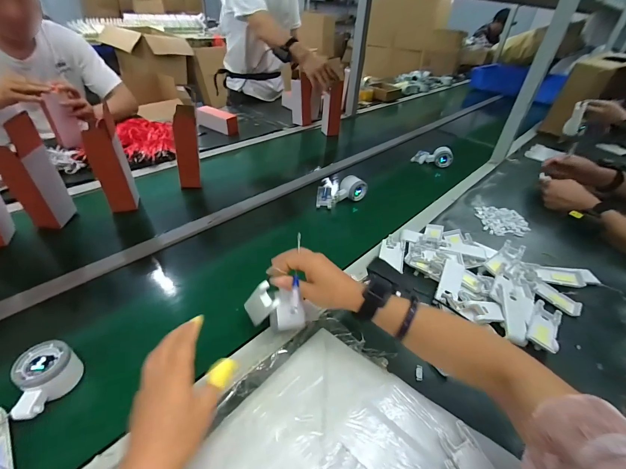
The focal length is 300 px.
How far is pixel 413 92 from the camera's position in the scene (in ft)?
6.029

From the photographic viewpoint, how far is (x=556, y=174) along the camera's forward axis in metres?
0.885

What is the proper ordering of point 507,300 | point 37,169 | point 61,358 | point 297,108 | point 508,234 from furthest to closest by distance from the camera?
1. point 297,108
2. point 508,234
3. point 37,169
4. point 507,300
5. point 61,358

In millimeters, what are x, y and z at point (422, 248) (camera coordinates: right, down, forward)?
(233, 31, 629)

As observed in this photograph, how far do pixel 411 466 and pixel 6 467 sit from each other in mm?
448

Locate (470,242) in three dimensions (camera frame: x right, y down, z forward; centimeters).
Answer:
(35.3, 1.8, 66.6)

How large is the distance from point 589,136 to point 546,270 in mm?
1197

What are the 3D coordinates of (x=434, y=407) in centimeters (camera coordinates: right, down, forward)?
(16.2, 23.2, 39.7)

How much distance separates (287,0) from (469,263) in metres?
1.376

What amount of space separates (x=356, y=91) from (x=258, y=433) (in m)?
1.371

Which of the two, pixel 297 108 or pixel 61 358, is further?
pixel 297 108

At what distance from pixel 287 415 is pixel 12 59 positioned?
142.6 centimetres

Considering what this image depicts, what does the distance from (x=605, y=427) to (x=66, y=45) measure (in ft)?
5.364

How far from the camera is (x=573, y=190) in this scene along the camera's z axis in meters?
0.827

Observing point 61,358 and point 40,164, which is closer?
point 61,358

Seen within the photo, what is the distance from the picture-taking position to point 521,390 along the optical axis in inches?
11.76

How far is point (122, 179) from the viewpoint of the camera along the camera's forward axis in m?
0.676

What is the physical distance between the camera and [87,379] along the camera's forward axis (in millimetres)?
625

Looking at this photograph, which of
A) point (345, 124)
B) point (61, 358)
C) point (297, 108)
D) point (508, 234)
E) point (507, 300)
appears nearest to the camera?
point (61, 358)

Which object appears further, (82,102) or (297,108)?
(297,108)

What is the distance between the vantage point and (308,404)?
15.43 inches

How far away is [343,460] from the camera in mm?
348

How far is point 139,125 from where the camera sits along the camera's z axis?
1062 mm
